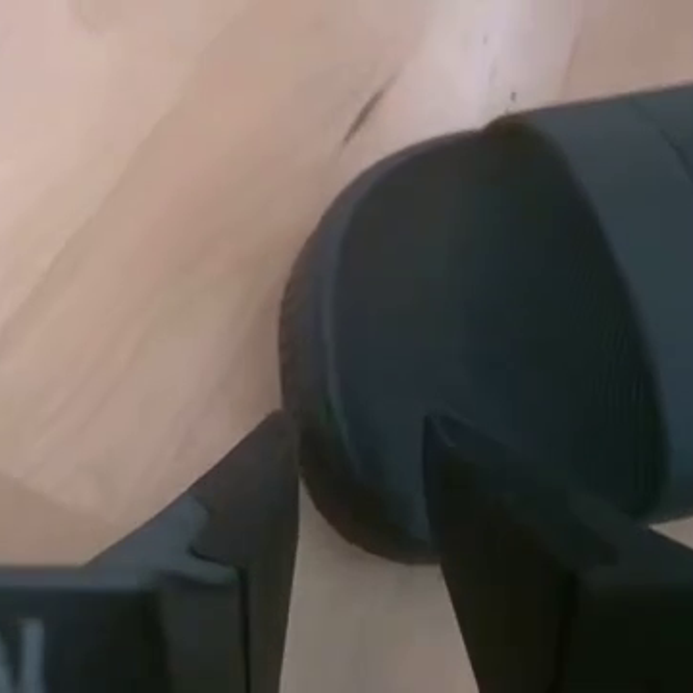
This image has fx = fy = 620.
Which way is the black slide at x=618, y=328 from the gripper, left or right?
I'm going with right.

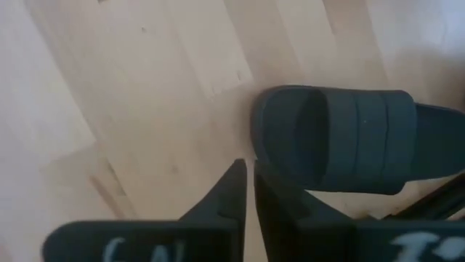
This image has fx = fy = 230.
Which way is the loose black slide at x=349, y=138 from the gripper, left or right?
I'm going with right.

